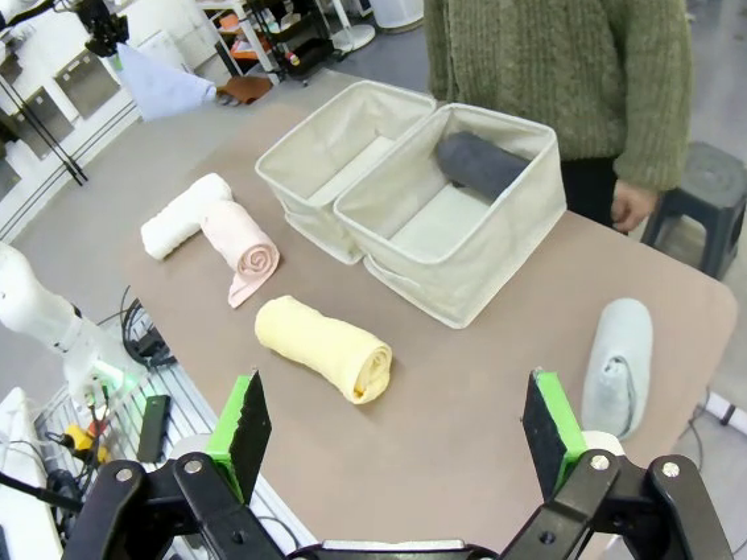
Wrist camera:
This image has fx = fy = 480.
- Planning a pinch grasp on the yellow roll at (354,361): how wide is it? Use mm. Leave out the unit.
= 75
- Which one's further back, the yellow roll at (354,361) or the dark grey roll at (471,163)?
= dark grey roll
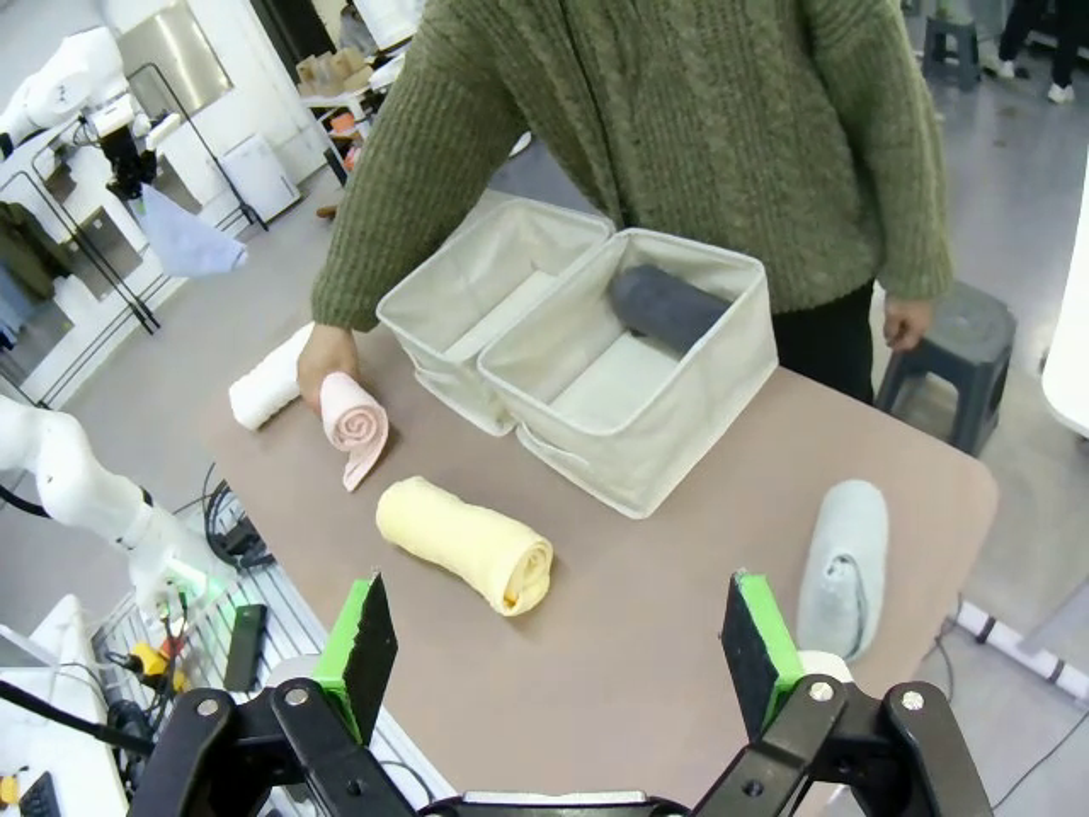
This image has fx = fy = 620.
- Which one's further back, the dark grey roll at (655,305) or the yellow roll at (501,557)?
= dark grey roll
